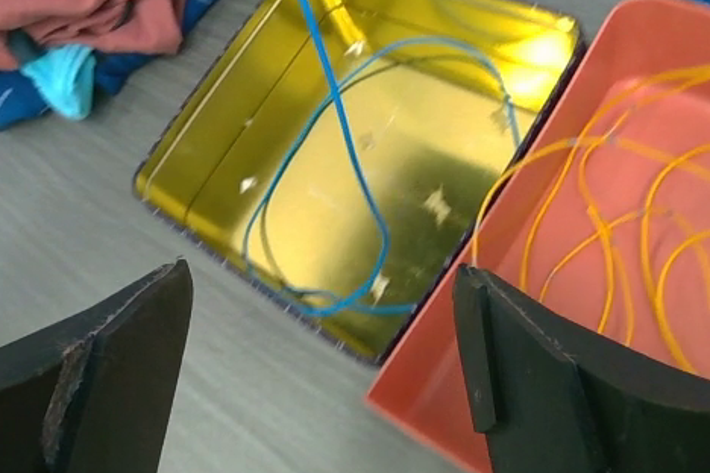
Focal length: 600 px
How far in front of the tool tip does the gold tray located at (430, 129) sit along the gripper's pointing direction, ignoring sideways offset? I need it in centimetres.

15.4

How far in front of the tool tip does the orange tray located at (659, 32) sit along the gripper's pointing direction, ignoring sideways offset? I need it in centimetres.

13.7

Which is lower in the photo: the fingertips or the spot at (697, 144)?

the fingertips

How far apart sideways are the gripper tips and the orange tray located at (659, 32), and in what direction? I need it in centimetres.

right: 14.0

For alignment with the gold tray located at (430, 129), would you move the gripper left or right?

right

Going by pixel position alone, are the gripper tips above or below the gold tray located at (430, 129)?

below

